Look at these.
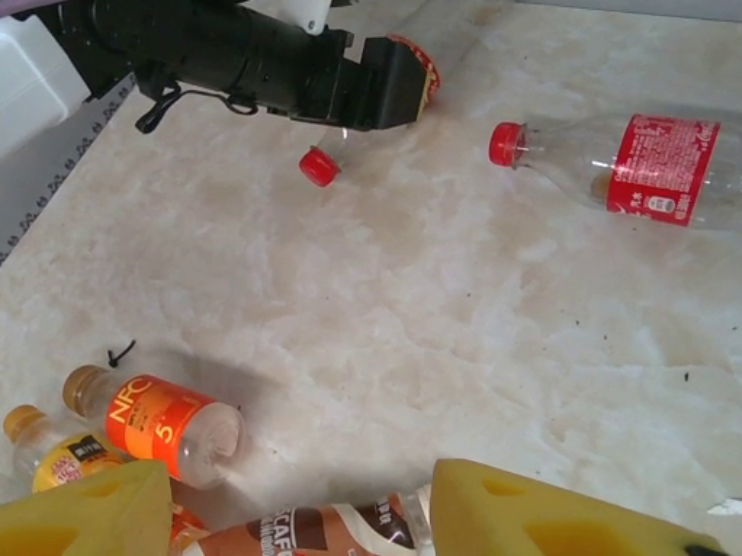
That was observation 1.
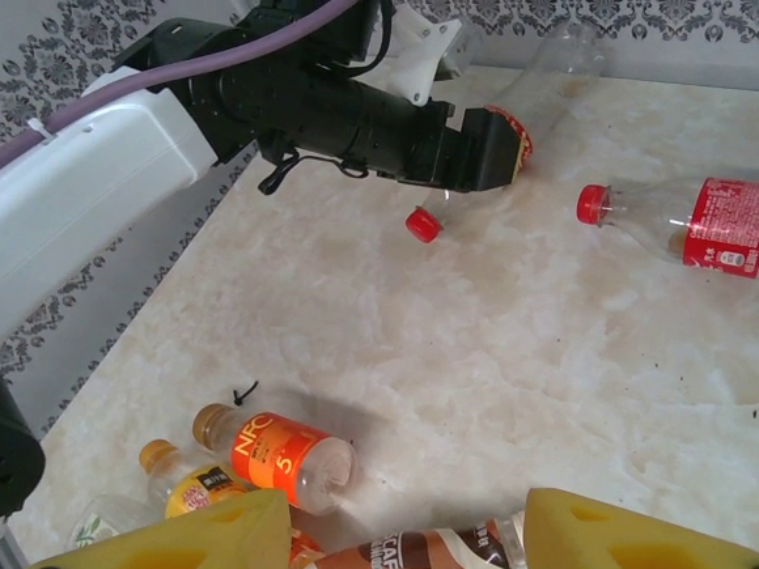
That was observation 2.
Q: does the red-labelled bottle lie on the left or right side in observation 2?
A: Right.
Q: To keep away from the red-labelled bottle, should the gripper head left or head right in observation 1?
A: Left.
